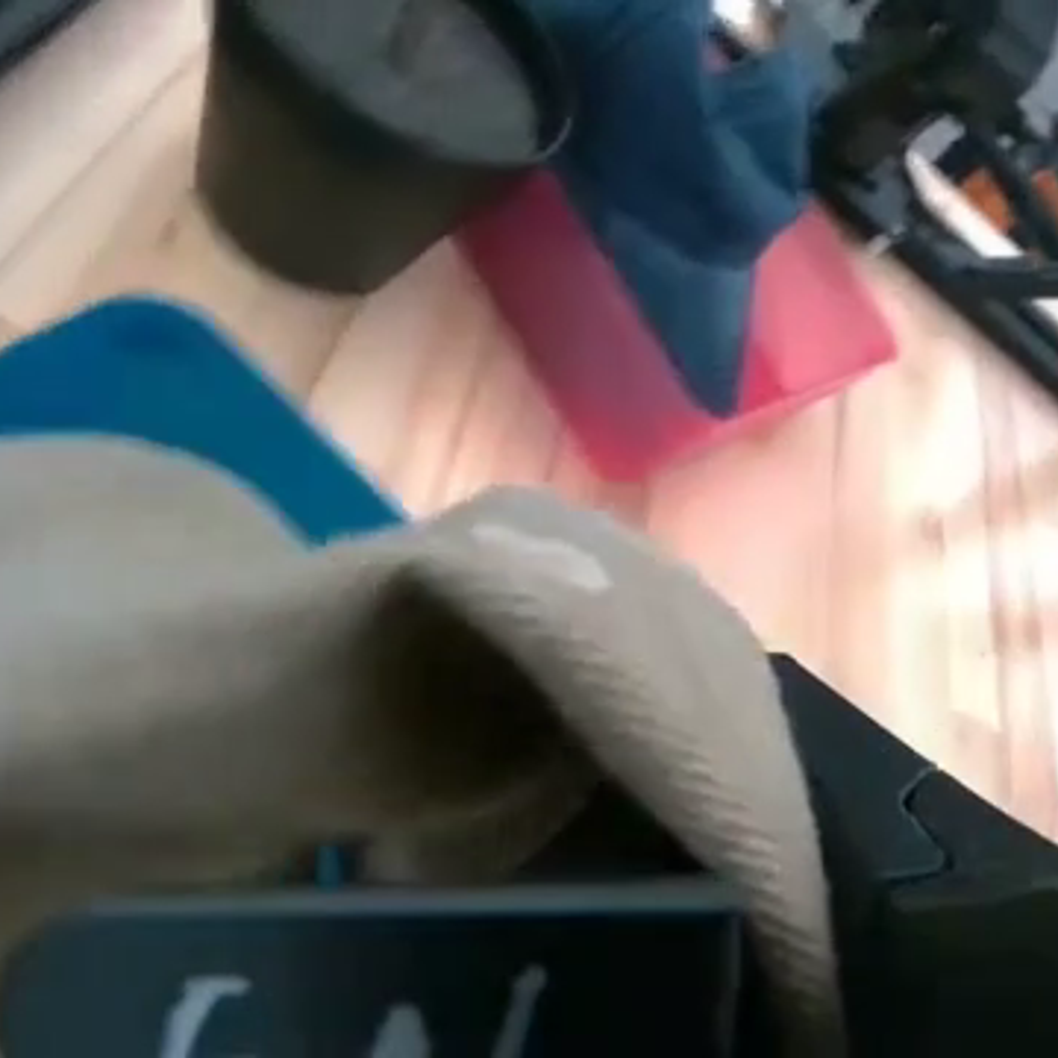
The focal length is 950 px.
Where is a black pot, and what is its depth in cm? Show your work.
Pixel: (345, 180)
Edge pixels: (198, 146), (556, 146)
Size in pixels = 556 - 198 = 358 px
True size ≈ 12.1 cm
Distance = focal length * true size / size in pixels = 950 * 12.1 / 358 = 32.1 cm
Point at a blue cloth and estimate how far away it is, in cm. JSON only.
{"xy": [686, 171], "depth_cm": 37.9}
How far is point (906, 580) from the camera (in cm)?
52.7
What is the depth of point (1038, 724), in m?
0.550
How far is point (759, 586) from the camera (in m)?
0.445
